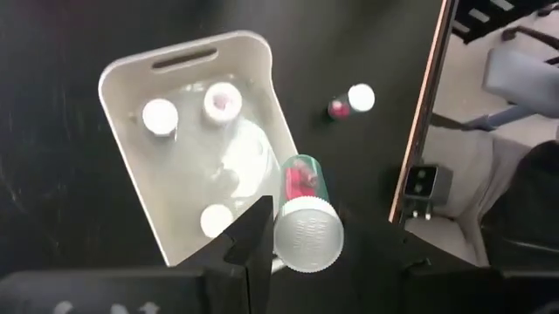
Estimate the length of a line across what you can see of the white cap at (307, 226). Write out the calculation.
Physical size ≈ 2.7 cm
Opposite edges: (306, 196), (310, 271)
Size in the image = sqrt((310 - 306)^2 + (271 - 196)^2) = 75 px
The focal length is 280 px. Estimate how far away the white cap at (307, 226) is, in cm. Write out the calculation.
Distance from the camera = focal length * physical size / size in the image = 280 * 2.7 / 75 = 10.1 cm
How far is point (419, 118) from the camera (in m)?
0.384
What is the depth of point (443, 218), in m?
0.598
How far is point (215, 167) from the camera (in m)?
0.301
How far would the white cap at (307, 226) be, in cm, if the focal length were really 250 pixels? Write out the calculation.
Distance from the camera = focal length * physical size / size in the image = 250 * 2.7 / 75 = 9.0 cm
